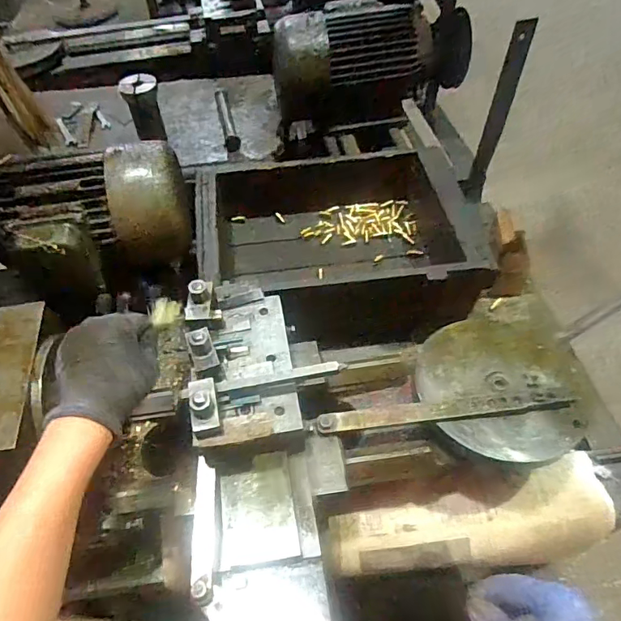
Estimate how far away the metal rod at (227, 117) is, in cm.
92.7
